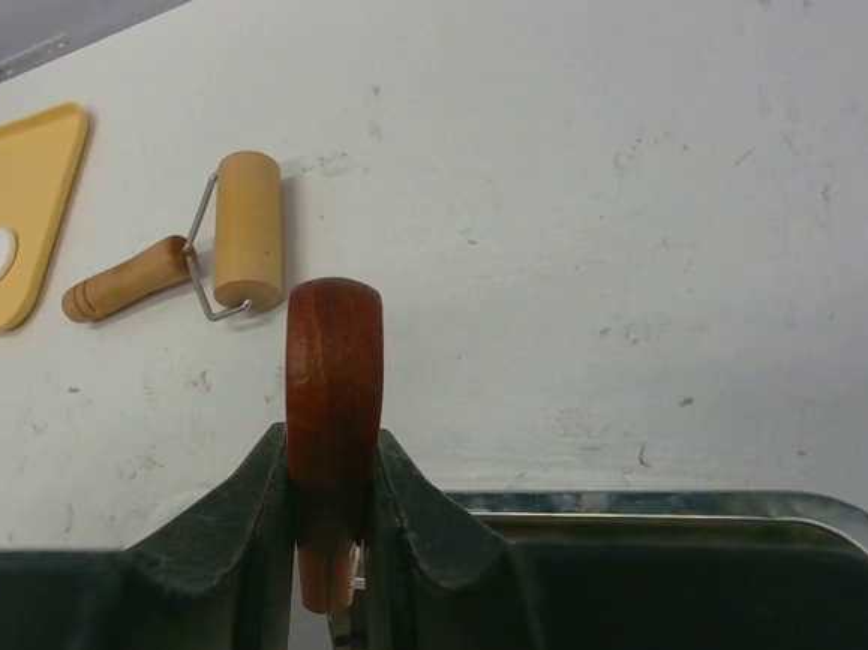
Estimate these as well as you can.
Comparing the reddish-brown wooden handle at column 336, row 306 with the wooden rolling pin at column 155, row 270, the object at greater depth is the wooden rolling pin.
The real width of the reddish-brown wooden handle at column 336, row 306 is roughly 0.015 m.
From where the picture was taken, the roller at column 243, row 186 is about 0.394 m away.
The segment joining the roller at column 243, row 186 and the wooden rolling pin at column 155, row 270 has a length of 0.084 m.
